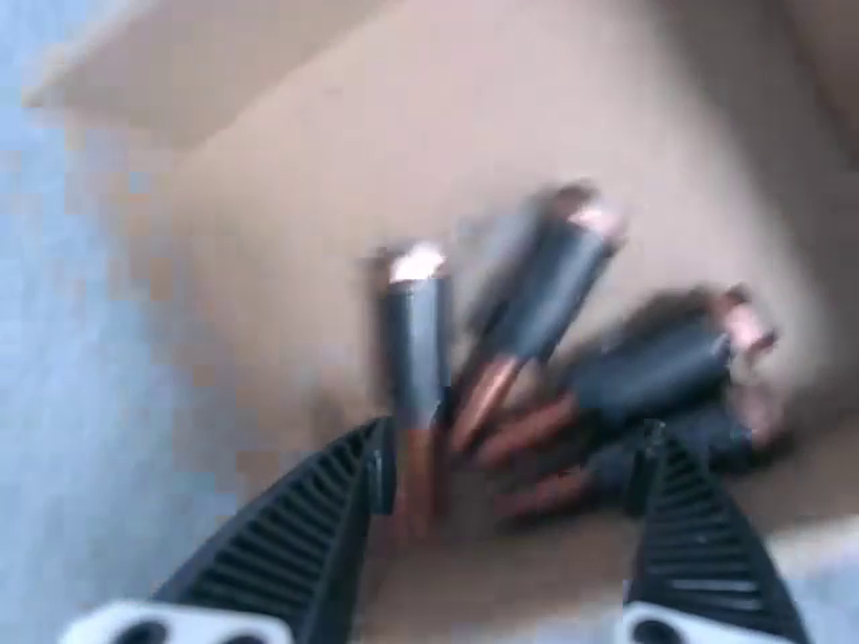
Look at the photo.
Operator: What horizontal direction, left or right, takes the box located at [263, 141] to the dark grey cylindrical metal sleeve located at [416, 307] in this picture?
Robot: right
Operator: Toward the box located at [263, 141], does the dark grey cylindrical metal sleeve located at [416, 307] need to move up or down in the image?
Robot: up
